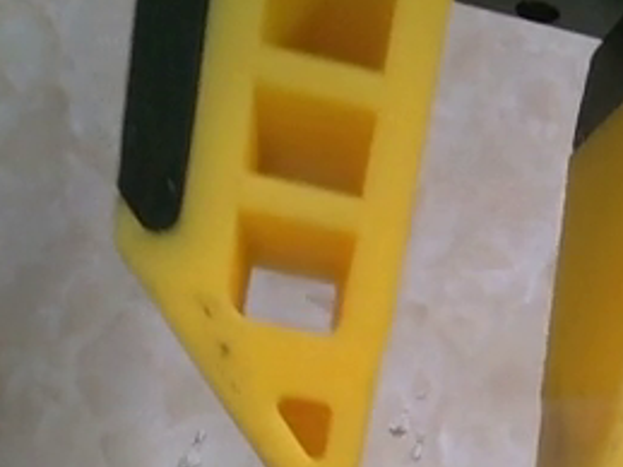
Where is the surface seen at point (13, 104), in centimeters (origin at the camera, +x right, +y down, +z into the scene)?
(-11.8, -5.0, 40.5)

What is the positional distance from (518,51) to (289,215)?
369mm

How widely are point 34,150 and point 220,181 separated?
1.065 feet

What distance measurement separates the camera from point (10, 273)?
1.183ft

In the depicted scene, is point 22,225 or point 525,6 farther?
point 22,225

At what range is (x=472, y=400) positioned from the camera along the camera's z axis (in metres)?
0.334

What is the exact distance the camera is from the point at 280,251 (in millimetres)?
93

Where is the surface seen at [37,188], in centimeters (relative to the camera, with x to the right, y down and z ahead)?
(-10.4, -1.6, 38.2)

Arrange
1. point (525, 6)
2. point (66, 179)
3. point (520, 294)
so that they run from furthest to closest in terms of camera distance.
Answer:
point (66, 179) > point (520, 294) > point (525, 6)

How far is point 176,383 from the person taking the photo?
337 mm

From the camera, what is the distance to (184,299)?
8.7 cm

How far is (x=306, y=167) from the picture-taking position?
0.096m

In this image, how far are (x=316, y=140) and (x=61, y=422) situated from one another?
0.862 feet

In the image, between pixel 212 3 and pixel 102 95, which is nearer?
pixel 212 3

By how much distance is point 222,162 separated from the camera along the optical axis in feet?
0.278

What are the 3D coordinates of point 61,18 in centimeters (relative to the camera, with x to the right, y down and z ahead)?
(-10.5, -9.1, 43.3)

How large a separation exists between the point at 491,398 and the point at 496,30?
18.6cm

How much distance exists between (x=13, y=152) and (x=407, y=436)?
191mm

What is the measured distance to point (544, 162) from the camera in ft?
1.303

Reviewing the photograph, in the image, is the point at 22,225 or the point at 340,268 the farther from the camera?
the point at 22,225

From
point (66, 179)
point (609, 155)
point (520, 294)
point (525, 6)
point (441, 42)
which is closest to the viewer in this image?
point (441, 42)

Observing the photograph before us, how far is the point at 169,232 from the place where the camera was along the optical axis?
0.281 ft

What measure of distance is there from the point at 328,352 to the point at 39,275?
0.955 feet
